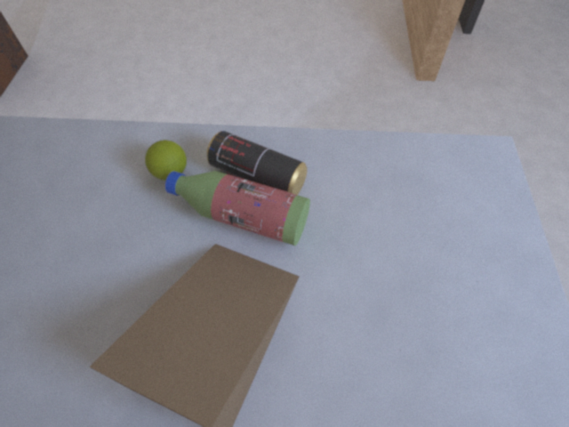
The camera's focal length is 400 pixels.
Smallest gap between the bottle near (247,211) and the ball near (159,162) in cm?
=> 0.5
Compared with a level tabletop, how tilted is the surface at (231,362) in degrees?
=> 28
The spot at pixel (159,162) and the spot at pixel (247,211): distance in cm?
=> 14.6
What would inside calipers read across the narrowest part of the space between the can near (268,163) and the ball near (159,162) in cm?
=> 2.8
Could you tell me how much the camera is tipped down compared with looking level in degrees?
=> 57
